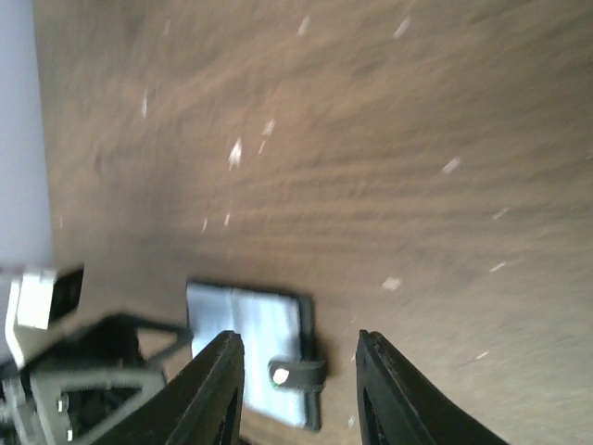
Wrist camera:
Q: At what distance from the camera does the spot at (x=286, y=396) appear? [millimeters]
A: roughly 273 millimeters
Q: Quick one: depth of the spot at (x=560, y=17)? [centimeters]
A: roughly 16.1 centimeters
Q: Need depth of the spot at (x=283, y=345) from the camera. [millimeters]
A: roughly 271 millimeters
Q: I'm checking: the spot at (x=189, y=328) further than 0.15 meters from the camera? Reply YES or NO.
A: YES
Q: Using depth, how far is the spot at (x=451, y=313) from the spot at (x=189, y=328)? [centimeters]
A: roughly 25.4 centimeters
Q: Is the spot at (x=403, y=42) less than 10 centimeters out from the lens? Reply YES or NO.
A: NO
